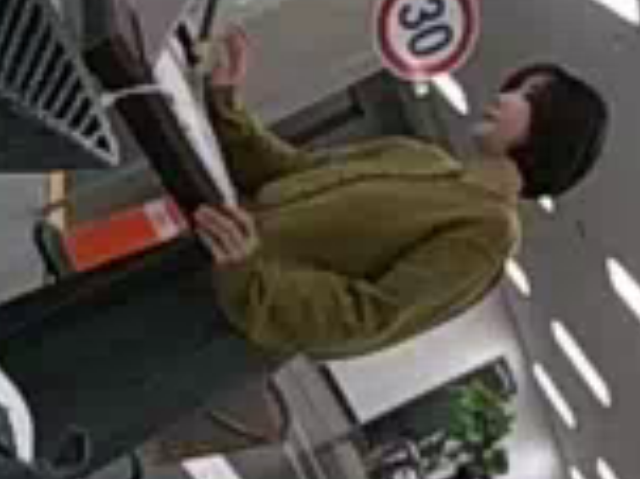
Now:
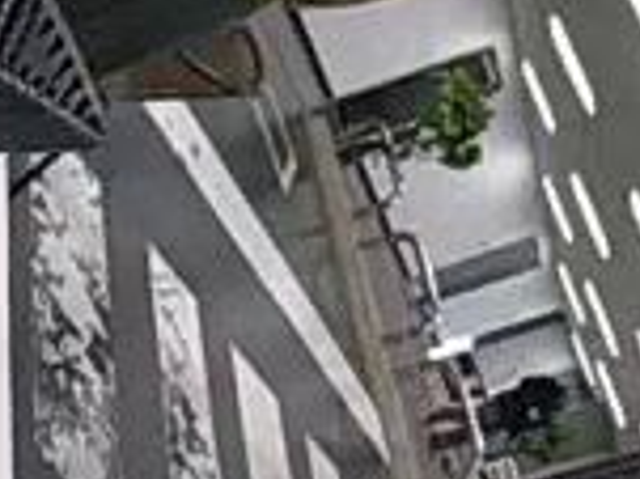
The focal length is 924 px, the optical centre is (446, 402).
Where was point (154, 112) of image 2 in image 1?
[190, 467]
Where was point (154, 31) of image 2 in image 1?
[183, 401]
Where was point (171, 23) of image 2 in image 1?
[199, 391]
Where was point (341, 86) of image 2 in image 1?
[365, 411]
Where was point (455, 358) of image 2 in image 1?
out of view
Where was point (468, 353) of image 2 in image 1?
out of view
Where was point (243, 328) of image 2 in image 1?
out of view
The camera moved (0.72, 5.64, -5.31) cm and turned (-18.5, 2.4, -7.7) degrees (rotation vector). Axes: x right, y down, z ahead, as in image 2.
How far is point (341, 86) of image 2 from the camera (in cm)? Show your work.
Match in image 1: (365, 411)
Lens distortion: small
With the camera's turn undone = (365, 411) rotated by (18.5, -2.4, 7.7) degrees = (341, 88)
Parallax in y = 88 - 86 = 2 px, too small to triangulate
Depth by eye: about 848.1 cm
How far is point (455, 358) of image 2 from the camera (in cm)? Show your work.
Match in image 1: out of view, so can't triangulate
Depth by eye: about 863.6 cm
